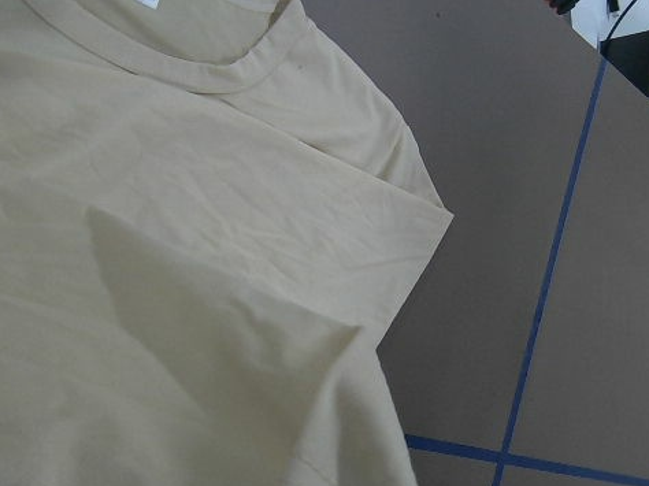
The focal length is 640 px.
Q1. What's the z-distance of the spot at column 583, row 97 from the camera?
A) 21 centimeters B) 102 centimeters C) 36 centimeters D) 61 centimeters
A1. D

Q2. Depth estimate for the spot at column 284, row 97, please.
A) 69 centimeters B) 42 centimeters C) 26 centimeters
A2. B

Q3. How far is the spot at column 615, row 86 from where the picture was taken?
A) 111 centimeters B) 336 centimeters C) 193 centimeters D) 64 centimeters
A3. D

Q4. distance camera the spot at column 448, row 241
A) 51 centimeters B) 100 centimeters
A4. A

